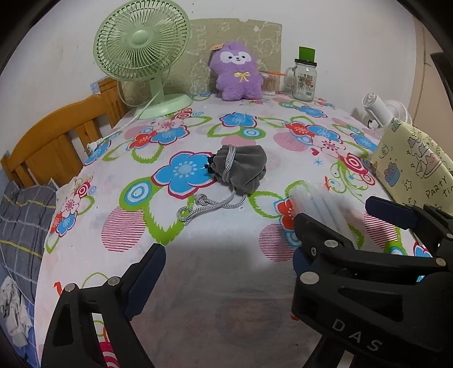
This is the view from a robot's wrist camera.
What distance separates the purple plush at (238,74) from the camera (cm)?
38.6 centimeters
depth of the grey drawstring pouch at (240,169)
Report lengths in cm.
16.7 centimeters
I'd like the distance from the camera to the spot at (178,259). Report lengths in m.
0.137 meters
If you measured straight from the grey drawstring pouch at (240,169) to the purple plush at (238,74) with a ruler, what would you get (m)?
0.379 meters
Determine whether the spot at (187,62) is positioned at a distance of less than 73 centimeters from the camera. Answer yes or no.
Yes
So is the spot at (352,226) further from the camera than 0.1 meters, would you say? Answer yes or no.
Yes
